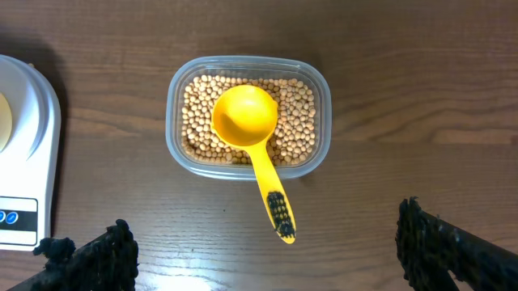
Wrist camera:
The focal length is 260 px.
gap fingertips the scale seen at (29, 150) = 0.318 m
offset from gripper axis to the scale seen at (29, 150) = left by 0.252 m, down by 0.055 m
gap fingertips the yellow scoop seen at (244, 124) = 0.183 m
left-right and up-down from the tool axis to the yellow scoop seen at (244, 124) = left by 0.014 m, down by 0.023 m
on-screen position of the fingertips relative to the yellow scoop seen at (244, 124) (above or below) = below
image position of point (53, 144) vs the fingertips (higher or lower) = higher
